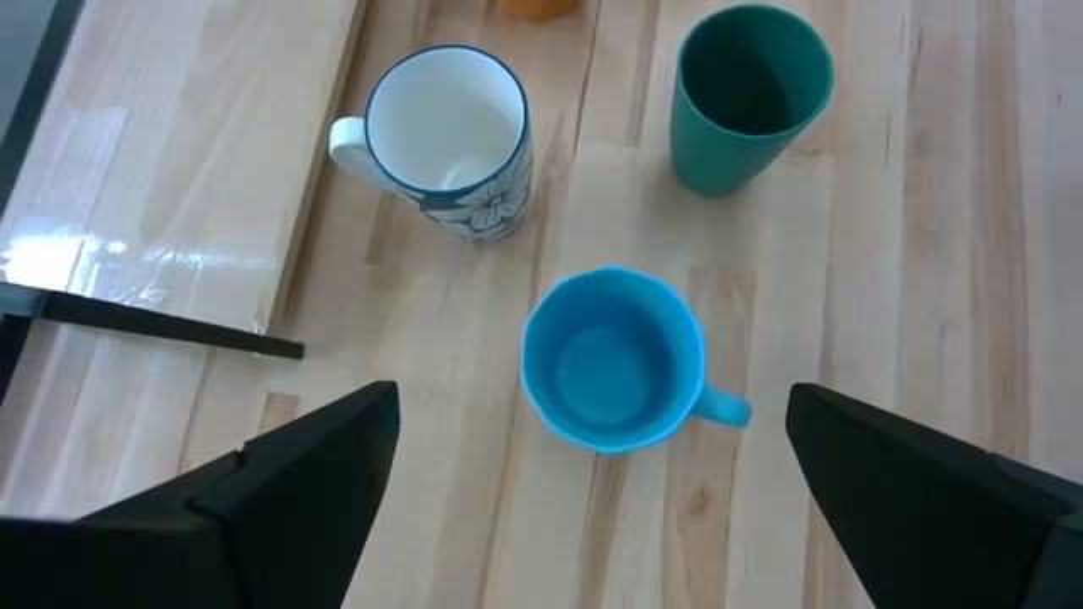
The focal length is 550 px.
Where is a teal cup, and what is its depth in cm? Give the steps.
Location: (753, 65)
Opposite edges: (684, 42), (787, 145)
Apparent span = sqrt((787 - 684)^2 + (145 - 42)^2) = 146 px
True span: about 7.8 cm
Distance = focal length * true span / apparent span = 550 * 7.8 / 146 = 29.4 cm
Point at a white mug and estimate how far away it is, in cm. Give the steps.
Location: (437, 142)
Opposite edges: (412, 199), (493, 58)
Apparent span = sqrt((493 - 412)^2 + (199 - 58)^2) = 163 px
True span: about 8.5 cm
Distance = focal length * true span / apparent span = 550 * 8.5 / 163 = 28.7 cm
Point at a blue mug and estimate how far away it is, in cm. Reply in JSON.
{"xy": [615, 361], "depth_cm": 34.7}
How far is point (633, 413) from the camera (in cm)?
33.7
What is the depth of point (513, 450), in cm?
34.6
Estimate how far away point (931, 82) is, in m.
0.377
